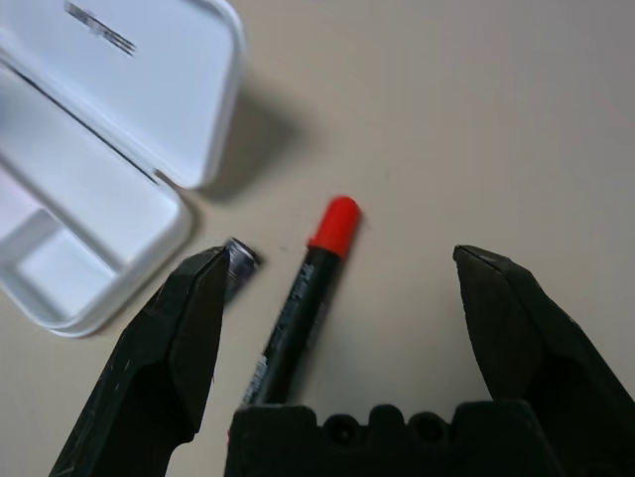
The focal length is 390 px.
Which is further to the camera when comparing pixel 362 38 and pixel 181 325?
pixel 362 38

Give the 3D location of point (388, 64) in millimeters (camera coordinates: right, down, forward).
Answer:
(49, -110, 248)

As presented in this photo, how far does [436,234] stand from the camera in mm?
200

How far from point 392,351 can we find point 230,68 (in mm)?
142

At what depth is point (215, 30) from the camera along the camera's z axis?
6.37 inches

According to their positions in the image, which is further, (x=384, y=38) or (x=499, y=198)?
(x=384, y=38)

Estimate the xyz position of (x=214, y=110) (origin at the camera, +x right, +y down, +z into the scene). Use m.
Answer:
(-0.043, -0.057, 0.175)

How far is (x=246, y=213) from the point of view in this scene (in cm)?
20.9

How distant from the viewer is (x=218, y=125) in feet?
0.584

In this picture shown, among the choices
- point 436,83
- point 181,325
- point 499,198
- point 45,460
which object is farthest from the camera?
point 436,83

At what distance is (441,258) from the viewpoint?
19.5 cm

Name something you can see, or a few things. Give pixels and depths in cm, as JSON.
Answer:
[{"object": "marker", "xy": [299, 318], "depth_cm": 17.4}]

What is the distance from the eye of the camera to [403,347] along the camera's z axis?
17.8cm

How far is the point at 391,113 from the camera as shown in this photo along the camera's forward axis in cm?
23.2

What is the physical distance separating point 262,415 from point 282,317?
0.113 meters

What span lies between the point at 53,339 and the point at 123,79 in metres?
0.135

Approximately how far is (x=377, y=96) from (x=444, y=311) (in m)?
0.133

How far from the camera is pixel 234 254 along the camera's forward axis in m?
0.187
